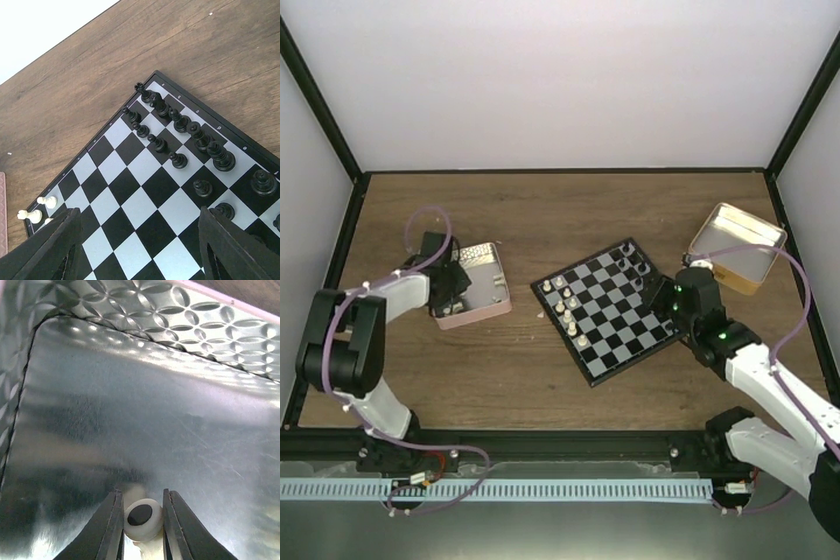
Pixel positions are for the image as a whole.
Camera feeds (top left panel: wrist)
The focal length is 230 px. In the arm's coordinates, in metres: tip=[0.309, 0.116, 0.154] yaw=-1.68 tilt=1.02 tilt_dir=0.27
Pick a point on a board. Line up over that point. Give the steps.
Board: at (143, 204)
Spot straight below the gripper: (221, 240)
Offset right in the picture ≈ -0.068 m
Offset up in the picture ≈ 0.036 m
Picture right, in the arm's axes = (cos(yaw), sin(yaw)) = (cos(-1.68), sin(-1.68)) = (-0.109, -0.994)
Picture up, in the arm's axes = (-sin(yaw), cos(yaw)) = (0.994, -0.109)
Move = offset right · picture right + offset up · picture up = -0.068 · (-0.109, -0.994) + 0.036 · (0.994, -0.109) = (0.043, 0.064) m
Goal = tip + move = (0.309, 0.116) + (0.043, 0.064) = (0.352, 0.180) m
Length of the move = √(0.043² + 0.064²) = 0.077 m
Lined up already (within 0.02 m)? 0.077 ≥ 0.02, so no
